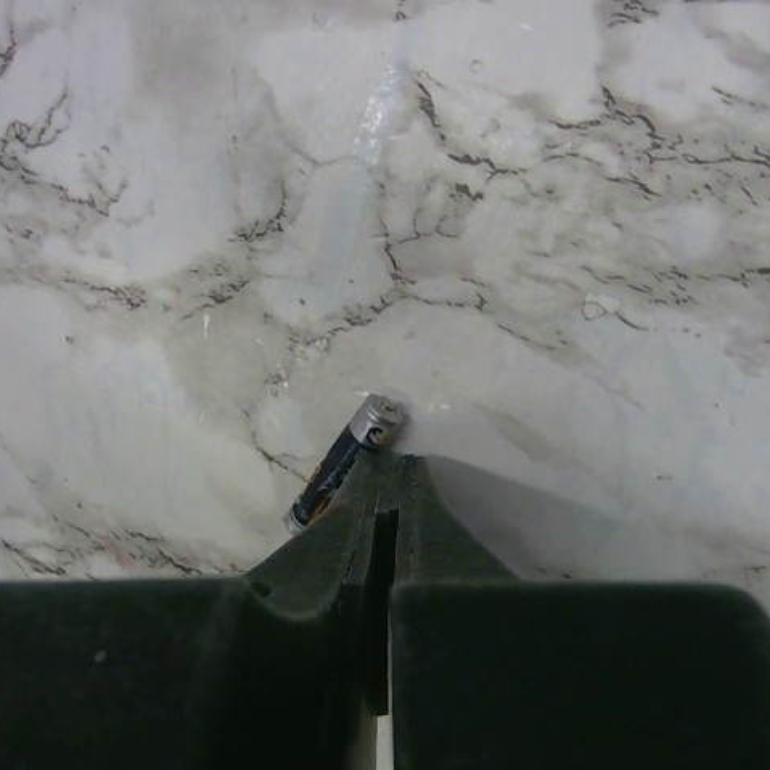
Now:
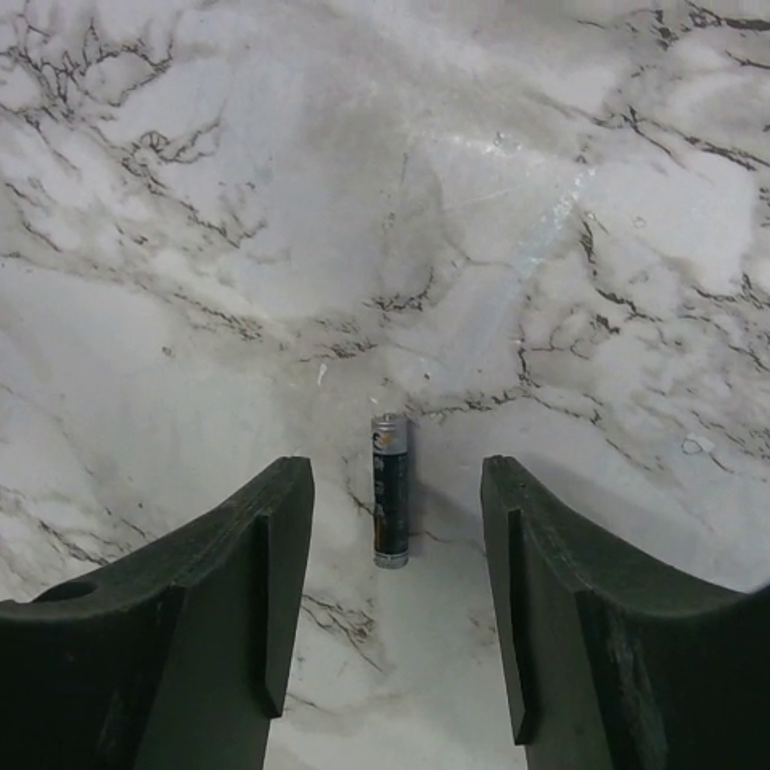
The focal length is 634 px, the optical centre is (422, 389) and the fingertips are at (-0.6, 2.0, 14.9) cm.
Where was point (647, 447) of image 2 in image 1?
[543, 323]
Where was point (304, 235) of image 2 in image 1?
[161, 184]
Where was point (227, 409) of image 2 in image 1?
[131, 385]
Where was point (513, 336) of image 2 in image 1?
[376, 233]
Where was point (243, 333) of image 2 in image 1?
[129, 302]
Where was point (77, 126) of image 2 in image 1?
out of view
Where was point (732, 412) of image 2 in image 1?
[629, 256]
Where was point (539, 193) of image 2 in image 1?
[367, 68]
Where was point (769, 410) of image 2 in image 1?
[670, 243]
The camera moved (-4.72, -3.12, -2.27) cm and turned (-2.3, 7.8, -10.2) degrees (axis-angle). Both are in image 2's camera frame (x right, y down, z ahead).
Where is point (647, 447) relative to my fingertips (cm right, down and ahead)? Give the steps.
Match in image 1: (543, 323)
Lens distortion: small
Corrected for the turn = (543, 323) rotated by (2.3, -7.8, 10.2) degrees = (468, 313)
Disparity in x = 468 - 647 = -179 px
Pixels from centre = 468 - 422 = 46 px
Depth = (focal length × move right - pixels from centre × move ahead) / disparity = (634 × (-4.72) - 46 × (-2.27)) / (-179) = (-2992.48 - (-104.42)) / (-179) = -2888.06 / (-179) = 16.1 cm
Right of the camera = (x - centre x) × depth / focal length = (647 - 422) × 16.1 / 634 = 5.7 cm
Down from the camera = (y - centre y) × depth / focal length = (447 - 389) × 16.1 / 634 = 1.5 cm
Offset = (right, down, depth) - fingertips = (5.7, 1.5, 16.1) - (-0.6, 2.0, 14.9) = (6.3, -0.5, 1.2) cm
Between the fingers? no
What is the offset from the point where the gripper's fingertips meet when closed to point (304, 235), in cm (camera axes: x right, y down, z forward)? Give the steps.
Match in image 1: (161, 184)
Lens distortion: small
Corrected for the turn = (161, 184) rotated by (2.3, -7.8, 10.2) degrees = (96, 86)
Disparity in x = 96 - 304 = -208 px
Pixels from centre = 96 - 422 = -326 px
Depth = (focal length × move right - pixels from centre × move ahead) / disparity = (634 × (-4.72) - (-326) × (-2.27)) / (-208) = (-2992.48 - 740.02) / (-208) = -3732.5 / (-208) = 17.9 cm
Right of the camera = (x - centre x) × depth / focal length = (304 - 422) × 17.9 / 634 = -3.3 cm
Down from the camera = (y - centre y) × depth / focal length = (235 - 389) × 17.9 / 634 = -4.3 cm
Offset = (right, down, depth) - fingertips = (-3.3, -4.3, 17.9) - (-0.6, 2.0, 14.9) = (-2.7, -6.3, 3.0) cm
Between the fingers? no
